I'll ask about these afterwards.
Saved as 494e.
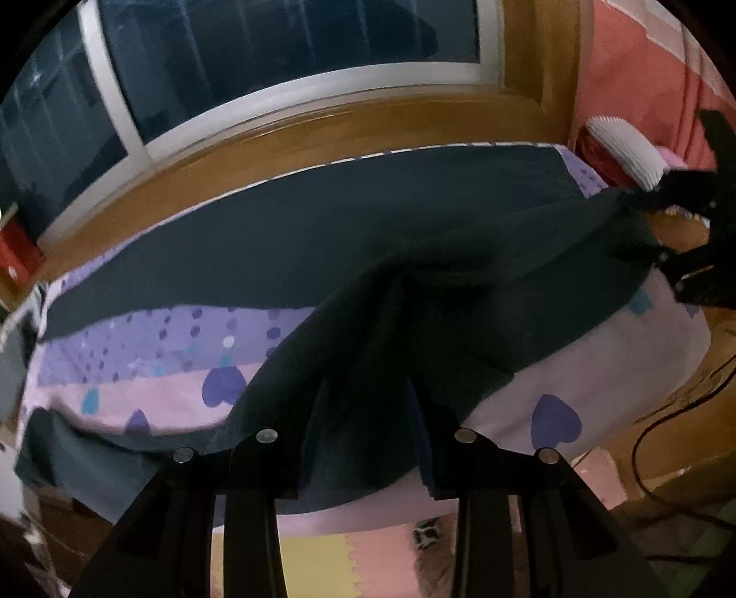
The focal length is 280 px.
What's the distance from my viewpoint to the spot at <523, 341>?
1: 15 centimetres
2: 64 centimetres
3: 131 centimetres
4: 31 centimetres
1
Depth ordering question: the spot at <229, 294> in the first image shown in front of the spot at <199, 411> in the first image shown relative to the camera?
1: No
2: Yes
1
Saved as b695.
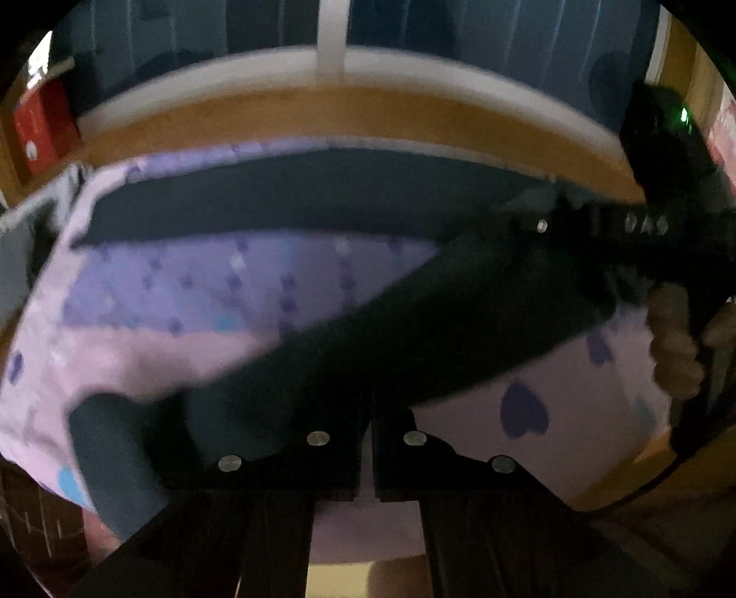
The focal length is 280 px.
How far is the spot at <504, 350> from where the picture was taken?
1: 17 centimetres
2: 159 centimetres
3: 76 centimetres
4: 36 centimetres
1
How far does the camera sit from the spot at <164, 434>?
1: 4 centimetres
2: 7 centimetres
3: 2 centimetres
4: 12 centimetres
4
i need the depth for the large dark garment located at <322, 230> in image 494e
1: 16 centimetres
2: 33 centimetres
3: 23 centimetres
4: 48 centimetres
3
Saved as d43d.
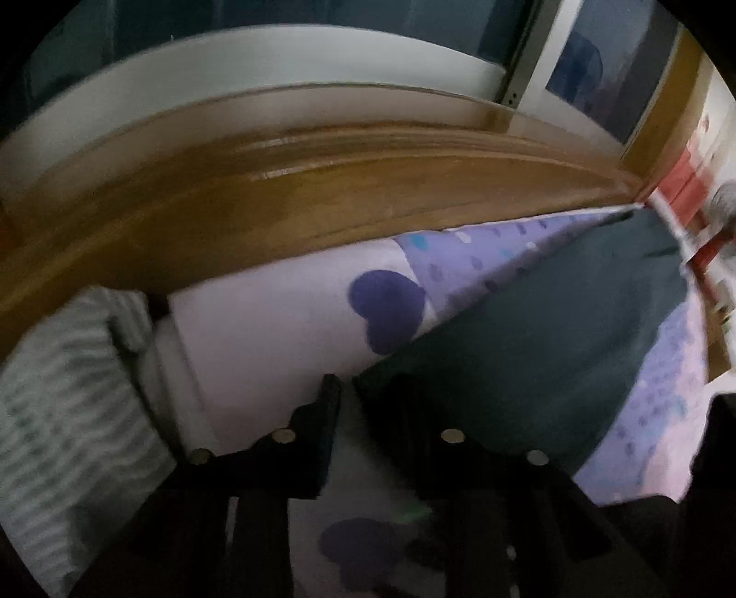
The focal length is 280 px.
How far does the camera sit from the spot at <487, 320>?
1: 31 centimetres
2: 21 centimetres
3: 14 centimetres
3
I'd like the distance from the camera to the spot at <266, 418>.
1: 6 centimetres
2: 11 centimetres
2
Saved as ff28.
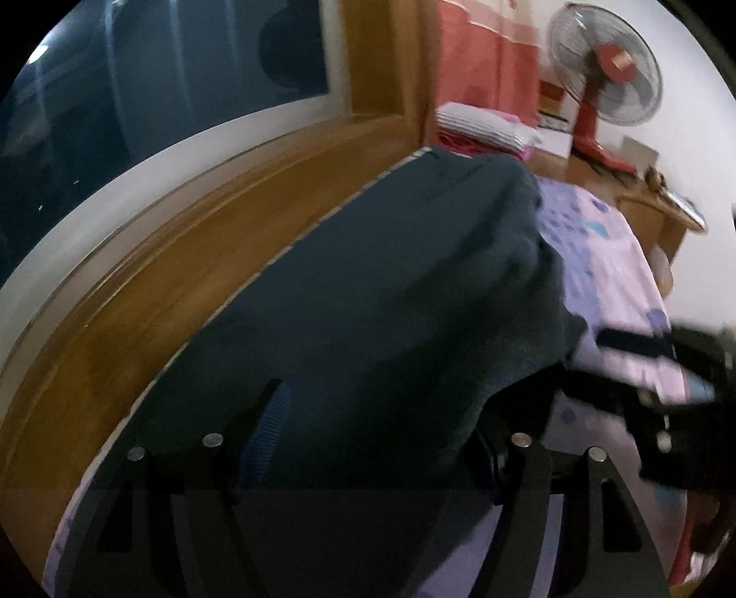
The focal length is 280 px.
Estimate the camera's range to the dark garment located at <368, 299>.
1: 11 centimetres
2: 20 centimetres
2
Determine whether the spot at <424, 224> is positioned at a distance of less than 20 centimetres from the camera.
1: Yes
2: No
2
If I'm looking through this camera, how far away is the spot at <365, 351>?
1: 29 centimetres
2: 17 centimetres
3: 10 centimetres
2
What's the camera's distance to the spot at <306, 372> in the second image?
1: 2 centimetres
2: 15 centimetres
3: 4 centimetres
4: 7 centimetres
2
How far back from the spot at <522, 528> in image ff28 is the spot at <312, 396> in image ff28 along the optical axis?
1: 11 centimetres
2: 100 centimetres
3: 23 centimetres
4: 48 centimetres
1
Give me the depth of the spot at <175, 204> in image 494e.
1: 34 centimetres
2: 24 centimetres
1
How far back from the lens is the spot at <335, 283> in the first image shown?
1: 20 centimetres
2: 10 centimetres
1
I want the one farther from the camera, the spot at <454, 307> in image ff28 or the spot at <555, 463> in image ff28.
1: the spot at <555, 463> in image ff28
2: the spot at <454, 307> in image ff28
2
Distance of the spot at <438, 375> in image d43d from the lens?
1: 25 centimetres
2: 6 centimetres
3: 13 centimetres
3
